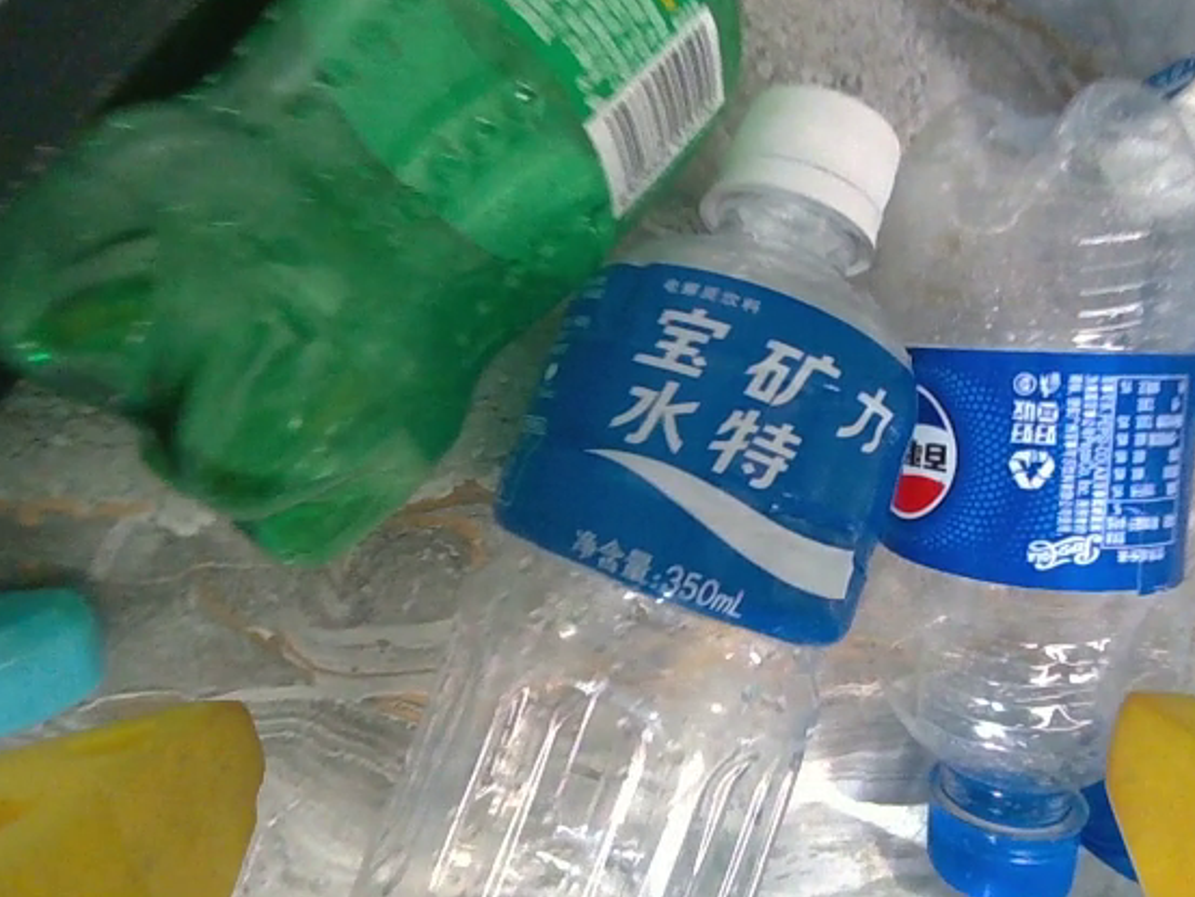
### Width of the blue label at (716, 435) please.
A. 0.161 m
B. 0.057 m
C. 0.096 m
B.

### Of the blue-labelled bottle at (593, 794) and the green bottle at (279, 264), which has the smaller depth?
A. the blue-labelled bottle
B. the green bottle
B.

